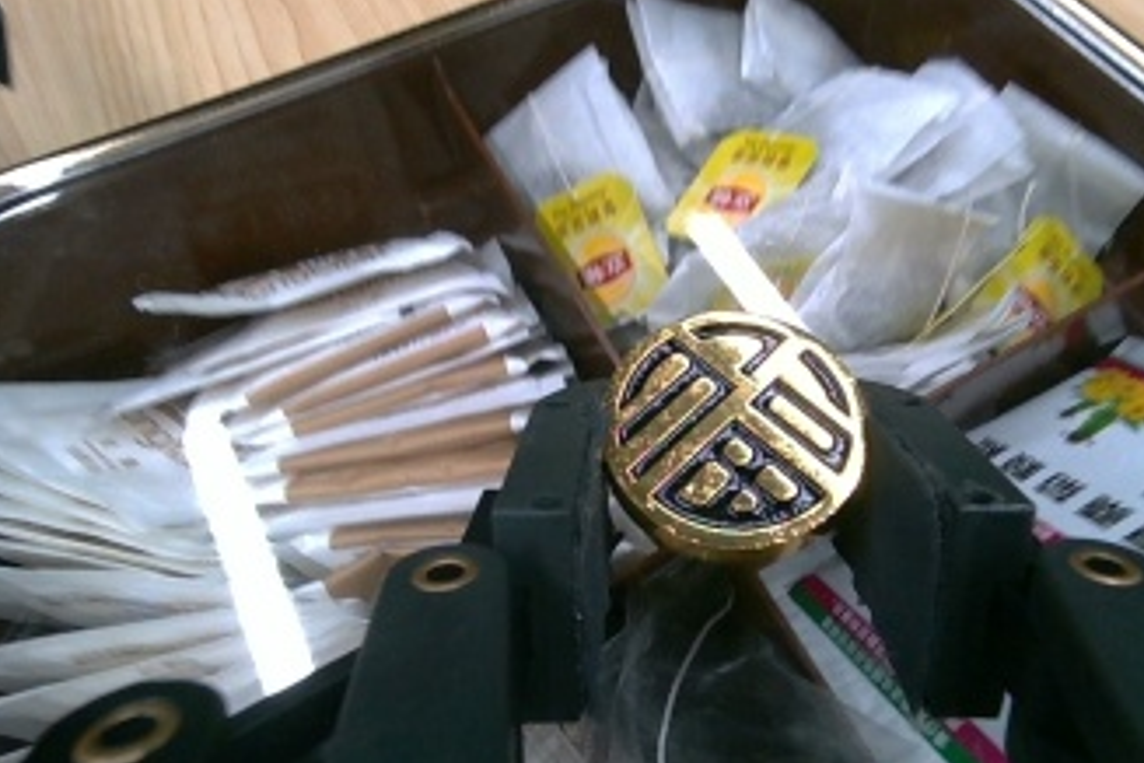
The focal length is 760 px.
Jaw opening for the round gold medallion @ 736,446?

3.0 cm

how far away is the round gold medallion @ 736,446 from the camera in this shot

9.2 cm

